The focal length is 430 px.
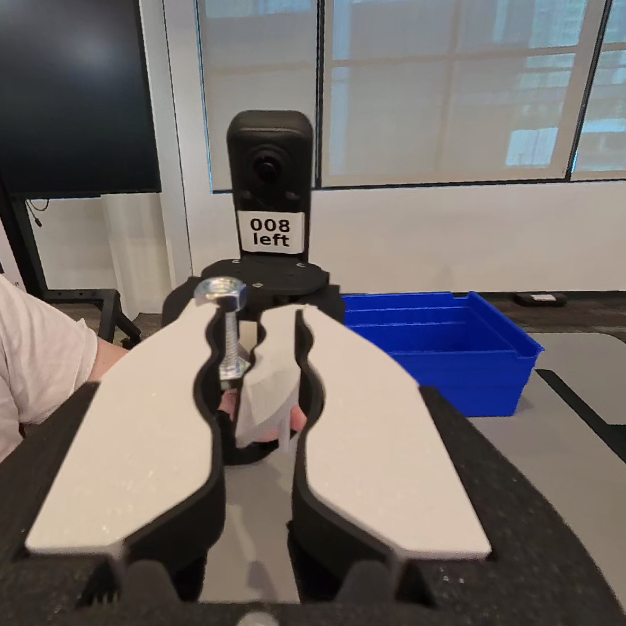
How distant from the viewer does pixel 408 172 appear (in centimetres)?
294.2

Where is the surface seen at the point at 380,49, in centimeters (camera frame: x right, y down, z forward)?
(36.3, -152.4, 269.0)

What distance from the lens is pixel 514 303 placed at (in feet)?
10.207

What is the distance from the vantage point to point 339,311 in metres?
0.222

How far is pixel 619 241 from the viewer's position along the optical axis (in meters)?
3.075

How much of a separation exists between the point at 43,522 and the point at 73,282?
3385 millimetres

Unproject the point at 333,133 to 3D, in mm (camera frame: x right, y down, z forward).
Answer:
(100, -1120, 2836)

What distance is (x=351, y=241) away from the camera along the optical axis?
3010 millimetres

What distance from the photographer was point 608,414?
590 mm

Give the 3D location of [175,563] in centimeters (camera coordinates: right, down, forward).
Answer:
(-2.3, 4.2, 6.6)

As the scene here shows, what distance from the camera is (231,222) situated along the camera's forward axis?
9.481 ft

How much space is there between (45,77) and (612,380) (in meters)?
1.769

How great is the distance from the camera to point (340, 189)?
9.472 ft

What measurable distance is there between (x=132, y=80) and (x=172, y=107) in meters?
1.255

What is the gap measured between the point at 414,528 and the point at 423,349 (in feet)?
2.300

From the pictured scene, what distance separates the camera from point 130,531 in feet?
0.191
